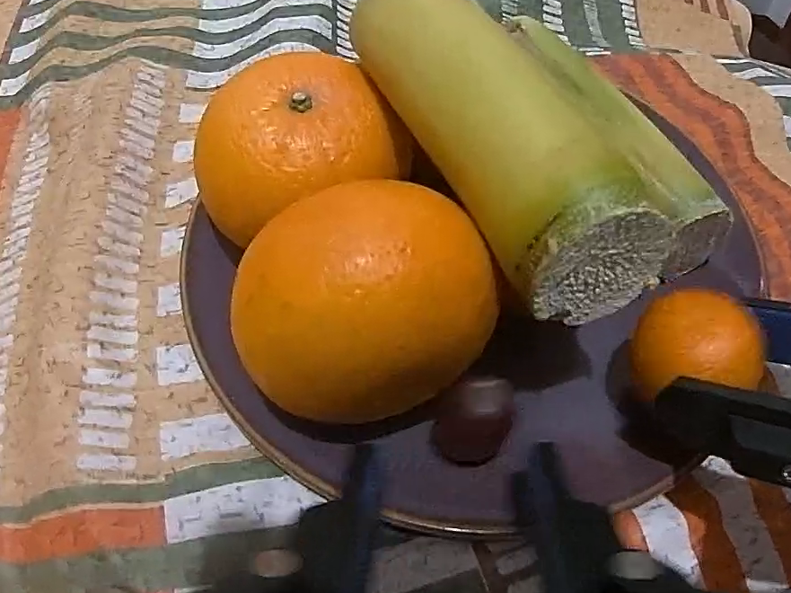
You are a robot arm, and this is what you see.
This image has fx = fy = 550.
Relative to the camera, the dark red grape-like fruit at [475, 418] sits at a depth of 5.0 inches.
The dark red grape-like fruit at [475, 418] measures 0.7 inches across.
